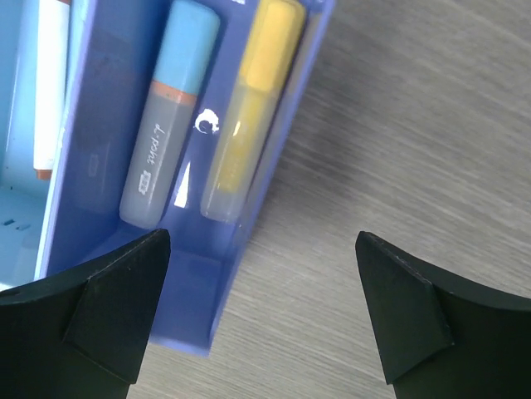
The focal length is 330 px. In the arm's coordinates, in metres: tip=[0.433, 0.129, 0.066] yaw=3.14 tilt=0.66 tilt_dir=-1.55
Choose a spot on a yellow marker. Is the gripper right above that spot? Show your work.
Yellow marker: pixel (279, 20)
Where the gripper would land: (263, 212)
Gap right in the picture ≈ 0.007 m
Gap up in the picture ≈ 0.097 m
Picture right, in the arm's axes = (cos(yaw), sin(yaw)) = (cos(3.14), sin(3.14)) = (-1.000, 0.002)
Picture up, in the arm's axes = (-sin(yaw), cos(yaw)) = (-0.002, -1.000)
Move = gap right × picture right + gap up × picture up = 0.007 × (-1.000, 0.002) + 0.097 × (-0.002, -1.000) = (-0.007, -0.097) m
New position = tip + move = (0.433, 0.129) + (-0.007, -0.097) = (0.426, 0.032) m
Length of the move = √((-0.007)² + (-0.097)²) = 0.097 m
Lined up (within 0.02 m)? 0.097 ≥ 0.02, so no
